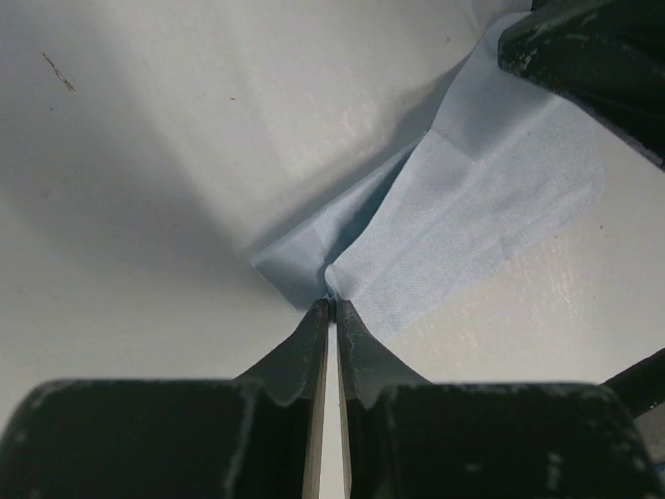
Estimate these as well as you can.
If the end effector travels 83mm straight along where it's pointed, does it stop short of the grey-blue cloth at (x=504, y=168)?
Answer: No.
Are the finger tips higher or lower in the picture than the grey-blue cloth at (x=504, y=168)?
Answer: Lower.
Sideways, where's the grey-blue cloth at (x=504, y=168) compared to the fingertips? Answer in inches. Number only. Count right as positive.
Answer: 2.6
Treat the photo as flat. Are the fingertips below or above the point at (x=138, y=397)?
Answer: Above.
